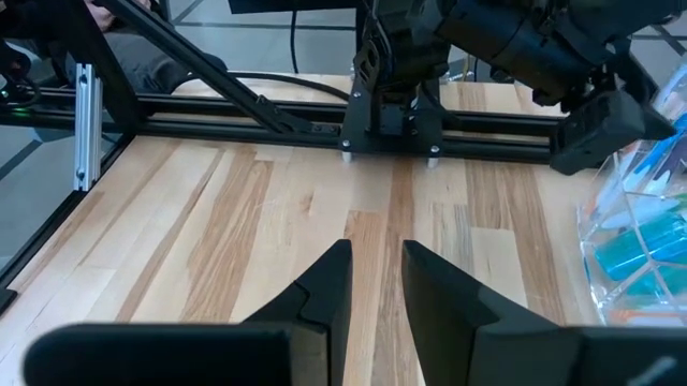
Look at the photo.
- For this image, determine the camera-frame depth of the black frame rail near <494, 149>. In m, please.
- I'd estimate 0.425 m.
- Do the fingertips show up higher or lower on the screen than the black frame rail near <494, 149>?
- The fingertips are lower in the image.
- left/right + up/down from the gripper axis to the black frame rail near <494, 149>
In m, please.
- To line the gripper up with the black frame rail near <494, 149> in its own frame, it should move 0.173 m right and 0.042 m down.
